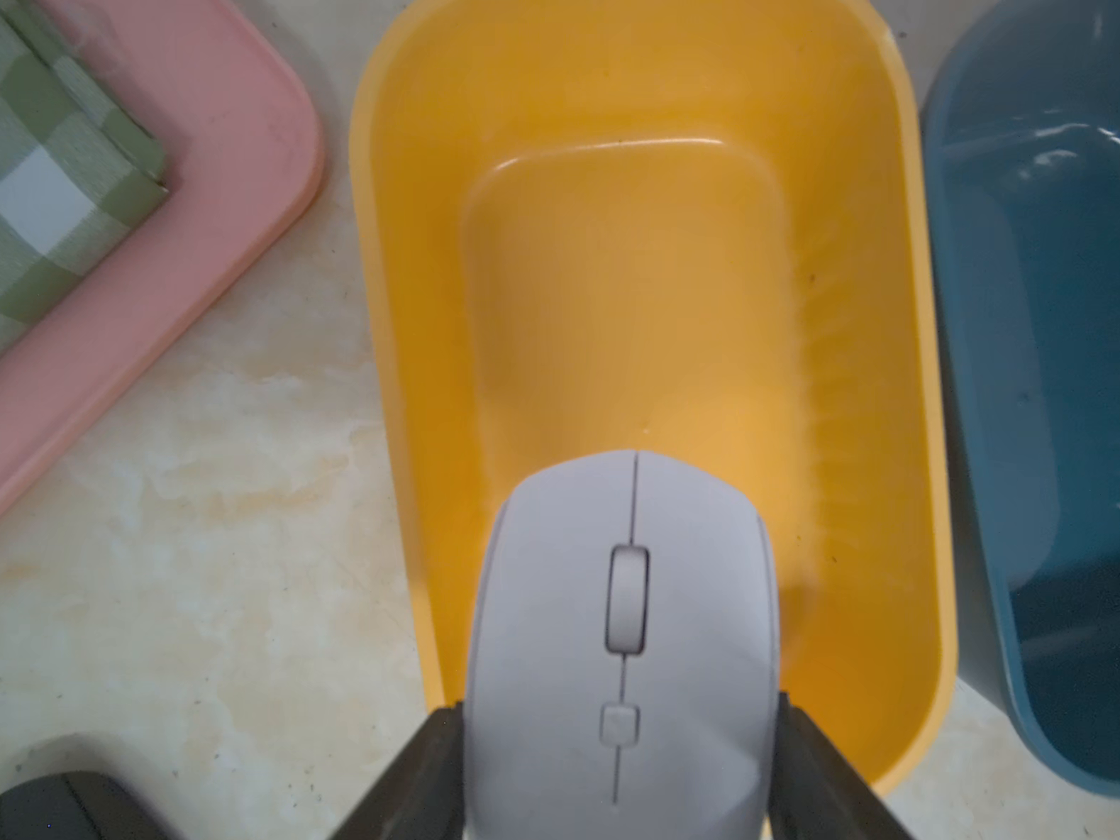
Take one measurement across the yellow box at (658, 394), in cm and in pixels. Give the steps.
Real size ~ 15.9 cm
Edge pixels: (385, 415), (938, 374)
Size in pixels = sqrt((938 - 385)**2 + (415 - 374)**2) = 555 px
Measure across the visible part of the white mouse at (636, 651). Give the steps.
Real size ~ 5.3 cm
Edge pixels: (470, 651), (778, 651)
Size in pixels = 778 - 470 = 308 px
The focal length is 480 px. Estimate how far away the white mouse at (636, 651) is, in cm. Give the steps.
Distance = focal length * real size / size in pixels = 480 * 5.3 / 308 = 8.3 cm
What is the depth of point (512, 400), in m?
0.190
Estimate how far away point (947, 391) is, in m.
0.141
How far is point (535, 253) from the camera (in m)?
0.188
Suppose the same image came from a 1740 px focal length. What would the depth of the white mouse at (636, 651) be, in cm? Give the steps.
Distance = focal length * real size / size in pixels = 1740 * 5.3 / 308 = 29.9 cm
